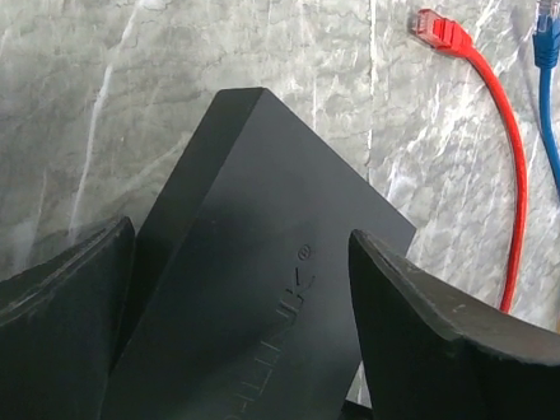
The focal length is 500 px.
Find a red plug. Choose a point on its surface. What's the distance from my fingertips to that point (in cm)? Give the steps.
Where the fingertips would meet: at (240, 239), depth ≈ 14.9 cm
Red plug: at (433, 29), depth ≈ 23.6 cm
Forward = object depth - fingertip depth = 23.6 - 14.9 = 8.7 cm
Right of the fingertips ≈ 8.8 cm
Down from the fingertips ≈ -8.9 cm
Distance = √(forward² + right² + down²) = √(8.7² + 8.8² + (-8.9)²) = 15.2 cm
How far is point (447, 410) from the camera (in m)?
0.074
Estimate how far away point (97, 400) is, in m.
0.120
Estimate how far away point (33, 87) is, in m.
0.132
